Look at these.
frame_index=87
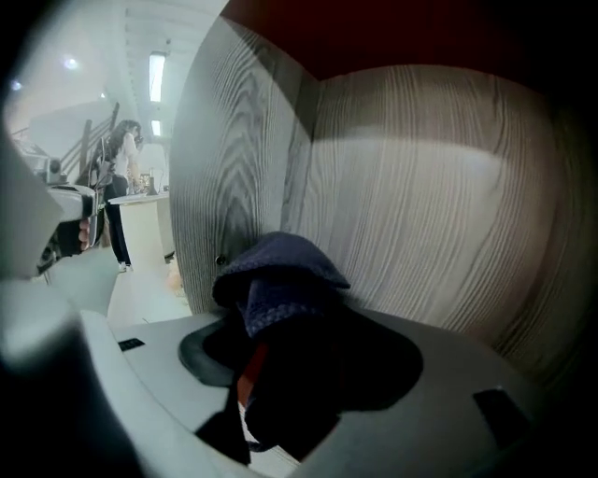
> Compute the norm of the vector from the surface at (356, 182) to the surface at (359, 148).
~32 millimetres.
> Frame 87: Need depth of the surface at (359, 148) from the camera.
~112 millimetres.
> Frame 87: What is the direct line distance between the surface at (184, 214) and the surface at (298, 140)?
~125 millimetres.
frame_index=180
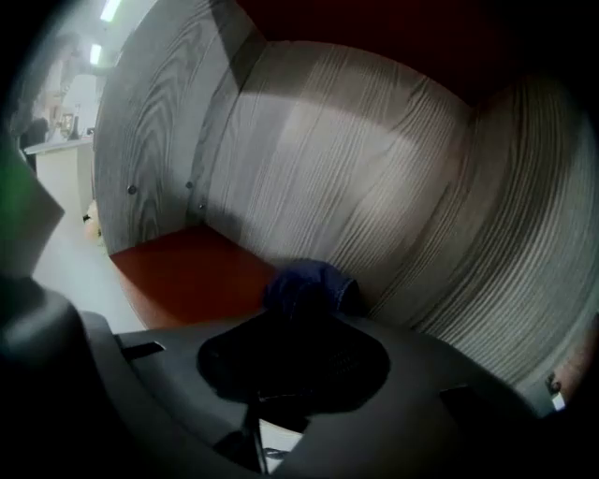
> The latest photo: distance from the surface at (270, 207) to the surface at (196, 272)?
~105 millimetres.
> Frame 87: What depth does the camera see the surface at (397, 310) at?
~107 millimetres.
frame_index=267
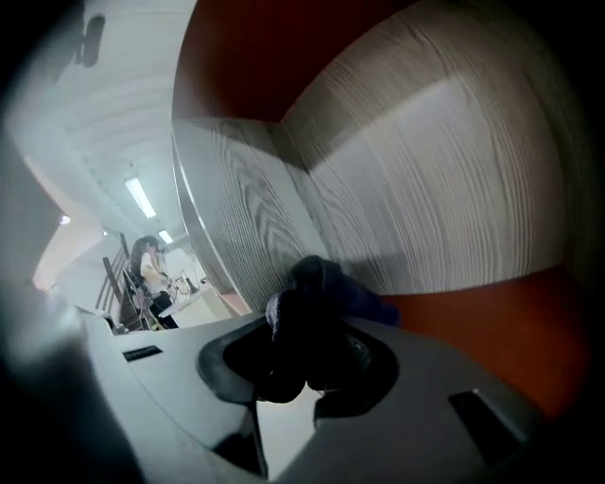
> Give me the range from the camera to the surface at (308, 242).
~144 millimetres.
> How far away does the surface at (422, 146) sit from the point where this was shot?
~83 millimetres.
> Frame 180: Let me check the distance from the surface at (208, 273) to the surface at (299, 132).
~166 millimetres.
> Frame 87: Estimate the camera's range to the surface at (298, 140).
~130 millimetres.
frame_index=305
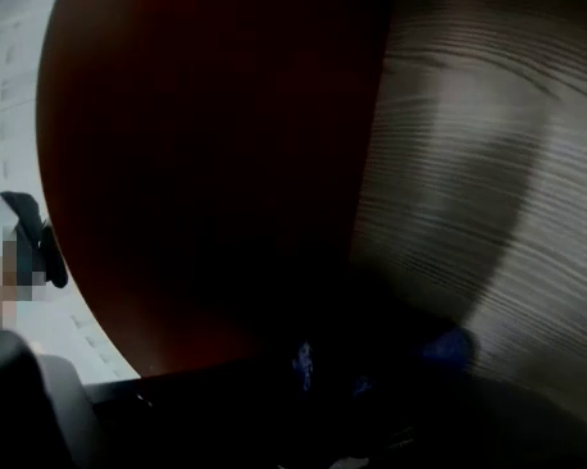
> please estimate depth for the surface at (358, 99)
~81 millimetres.
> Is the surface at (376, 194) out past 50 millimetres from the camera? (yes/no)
Yes.
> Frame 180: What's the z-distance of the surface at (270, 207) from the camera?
~147 millimetres.
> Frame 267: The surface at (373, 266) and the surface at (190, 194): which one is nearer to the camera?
The surface at (190, 194).
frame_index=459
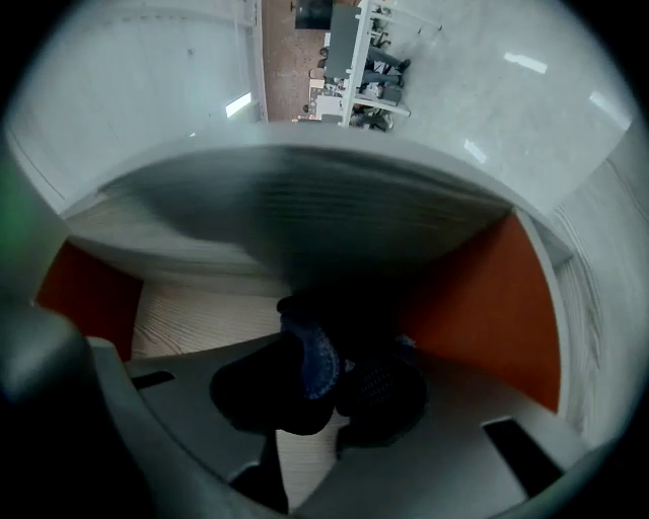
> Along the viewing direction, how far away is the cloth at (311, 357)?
~88 millimetres.
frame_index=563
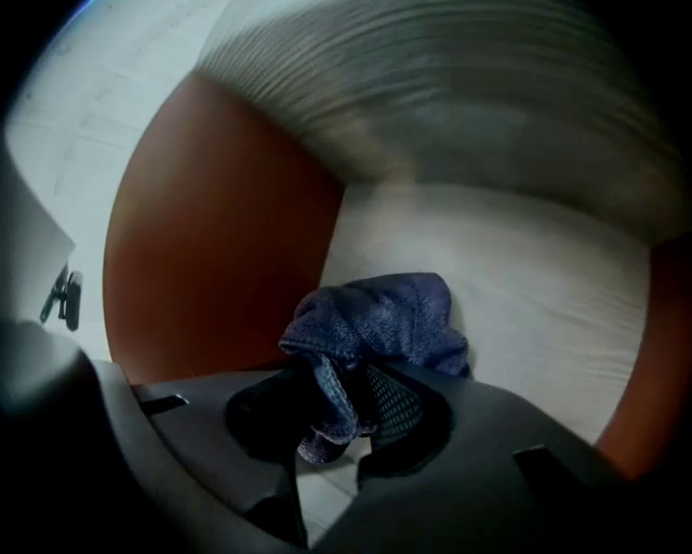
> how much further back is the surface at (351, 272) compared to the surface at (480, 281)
~42 millimetres.
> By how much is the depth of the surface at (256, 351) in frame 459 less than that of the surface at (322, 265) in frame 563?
59 millimetres.
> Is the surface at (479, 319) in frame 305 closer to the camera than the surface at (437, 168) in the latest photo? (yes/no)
Yes.
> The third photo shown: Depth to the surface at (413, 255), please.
~124 millimetres.
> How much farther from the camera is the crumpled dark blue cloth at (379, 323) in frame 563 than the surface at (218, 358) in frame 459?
39 millimetres.
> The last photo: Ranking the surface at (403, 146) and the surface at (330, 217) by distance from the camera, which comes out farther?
The surface at (330, 217).
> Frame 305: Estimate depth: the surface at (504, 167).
~47 millimetres.
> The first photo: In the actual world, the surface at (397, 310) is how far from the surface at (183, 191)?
~196 millimetres.
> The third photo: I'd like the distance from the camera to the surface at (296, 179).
~155 millimetres.
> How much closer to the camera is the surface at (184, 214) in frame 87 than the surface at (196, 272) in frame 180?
46 millimetres.
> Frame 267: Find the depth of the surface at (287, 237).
~130 millimetres.
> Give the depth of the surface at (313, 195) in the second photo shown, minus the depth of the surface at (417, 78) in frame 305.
64 millimetres.
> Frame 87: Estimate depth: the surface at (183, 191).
~74 millimetres.
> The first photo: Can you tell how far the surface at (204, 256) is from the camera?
~97 millimetres.
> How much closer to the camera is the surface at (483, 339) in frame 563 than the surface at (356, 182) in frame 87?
50 millimetres.
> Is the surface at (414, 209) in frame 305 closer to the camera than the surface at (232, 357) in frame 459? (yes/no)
No.
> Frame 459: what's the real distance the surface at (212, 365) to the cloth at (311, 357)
~59 millimetres.
